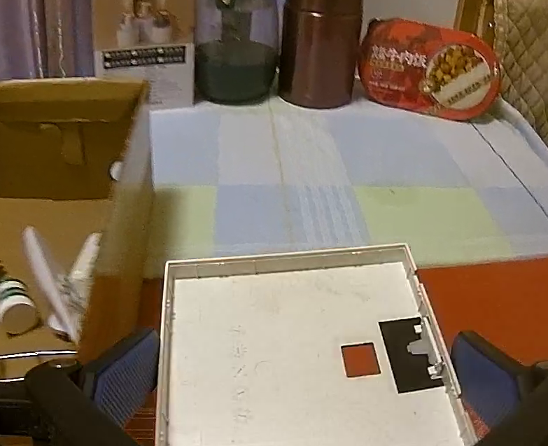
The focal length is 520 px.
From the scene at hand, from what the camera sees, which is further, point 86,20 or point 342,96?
point 86,20

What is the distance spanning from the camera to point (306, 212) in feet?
1.70

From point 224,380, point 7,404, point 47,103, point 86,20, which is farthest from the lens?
point 86,20

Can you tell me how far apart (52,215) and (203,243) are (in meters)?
0.16

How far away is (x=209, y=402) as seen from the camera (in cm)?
14.5

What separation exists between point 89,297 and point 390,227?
345mm

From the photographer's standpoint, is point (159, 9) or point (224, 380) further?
point (159, 9)

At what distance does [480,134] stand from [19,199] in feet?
1.96

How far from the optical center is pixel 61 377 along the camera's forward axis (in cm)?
9.3

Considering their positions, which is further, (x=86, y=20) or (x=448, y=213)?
(x=86, y=20)

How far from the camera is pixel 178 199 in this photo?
523 millimetres

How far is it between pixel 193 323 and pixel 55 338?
0.808 feet

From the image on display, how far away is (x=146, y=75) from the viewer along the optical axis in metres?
0.65

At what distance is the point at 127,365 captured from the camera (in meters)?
0.12

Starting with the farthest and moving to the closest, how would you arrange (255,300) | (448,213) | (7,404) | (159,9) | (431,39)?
1. (431,39)
2. (159,9)
3. (448,213)
4. (255,300)
5. (7,404)

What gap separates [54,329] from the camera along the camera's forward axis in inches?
14.26

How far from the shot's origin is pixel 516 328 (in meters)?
0.40

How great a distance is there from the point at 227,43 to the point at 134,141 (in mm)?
339

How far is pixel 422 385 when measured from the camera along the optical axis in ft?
0.47

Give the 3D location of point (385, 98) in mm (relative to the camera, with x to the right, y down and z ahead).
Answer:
(161, -182, 735)

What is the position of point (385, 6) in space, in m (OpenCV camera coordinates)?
(0.244, -0.481, 1.074)

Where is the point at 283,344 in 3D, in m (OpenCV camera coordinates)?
(0.003, 0.038, 0.159)

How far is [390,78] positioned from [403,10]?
1.194 feet
